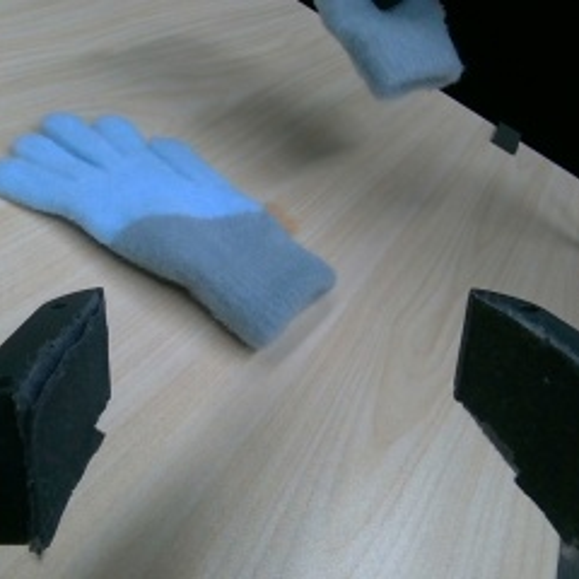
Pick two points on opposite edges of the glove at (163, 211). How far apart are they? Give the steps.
Actual span ~ 13.2 cm
Opposite edges: (30, 132), (311, 300)
Span in pixels = sqrt((311 - 30)**2 + (300 - 132)**2) = 327 px
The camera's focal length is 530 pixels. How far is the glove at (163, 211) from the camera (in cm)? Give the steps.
Distance from the camera = focal length * actual span / span in pixels = 530 * 13.2 / 327 = 21.4 cm
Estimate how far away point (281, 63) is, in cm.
35.7
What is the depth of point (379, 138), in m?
0.34
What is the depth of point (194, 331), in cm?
18.2
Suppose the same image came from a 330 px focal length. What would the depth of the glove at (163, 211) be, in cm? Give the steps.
Distance from the camera = focal length * actual span / span in pixels = 330 * 13.2 / 327 = 13.3 cm
